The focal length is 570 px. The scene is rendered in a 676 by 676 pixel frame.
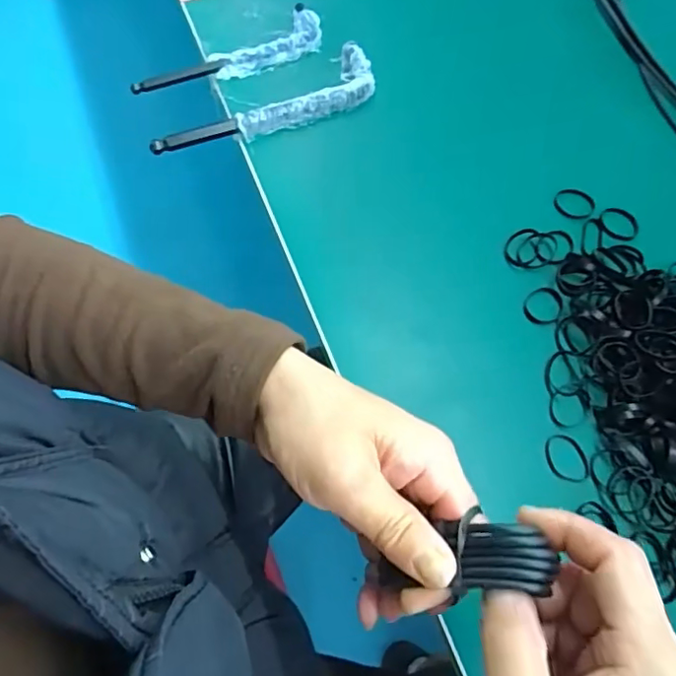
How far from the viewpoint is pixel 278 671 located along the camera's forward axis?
0.37m

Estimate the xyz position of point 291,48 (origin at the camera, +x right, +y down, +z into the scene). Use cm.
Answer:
(-3.7, -22.7, 44.5)

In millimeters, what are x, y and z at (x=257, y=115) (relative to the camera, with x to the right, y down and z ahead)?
(-58, -162, 413)

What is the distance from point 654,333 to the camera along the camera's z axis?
13.44 inches

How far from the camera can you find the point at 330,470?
0.22 m

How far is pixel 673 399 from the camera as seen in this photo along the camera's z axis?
333 mm

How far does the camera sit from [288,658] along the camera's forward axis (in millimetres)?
384

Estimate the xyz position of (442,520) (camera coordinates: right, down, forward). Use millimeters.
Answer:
(42, 73, 228)

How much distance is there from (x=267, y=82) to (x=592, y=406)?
33.9 cm

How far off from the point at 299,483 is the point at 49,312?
148 millimetres

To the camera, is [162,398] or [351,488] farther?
[162,398]

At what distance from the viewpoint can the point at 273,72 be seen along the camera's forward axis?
446 millimetres

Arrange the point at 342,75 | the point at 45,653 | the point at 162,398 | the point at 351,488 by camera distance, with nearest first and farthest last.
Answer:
the point at 45,653 < the point at 351,488 < the point at 162,398 < the point at 342,75

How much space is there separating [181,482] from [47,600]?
0.858 feet

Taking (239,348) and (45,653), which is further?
(239,348)

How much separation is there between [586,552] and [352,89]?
0.35m

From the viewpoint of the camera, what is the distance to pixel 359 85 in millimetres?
426

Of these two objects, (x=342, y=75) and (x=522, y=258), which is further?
(x=342, y=75)

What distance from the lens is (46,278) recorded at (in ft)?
0.89

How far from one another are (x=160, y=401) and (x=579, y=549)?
7.79 inches

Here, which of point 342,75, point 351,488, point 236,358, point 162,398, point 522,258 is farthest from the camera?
point 342,75

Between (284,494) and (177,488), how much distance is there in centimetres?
20.2

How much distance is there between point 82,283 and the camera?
27.3 cm
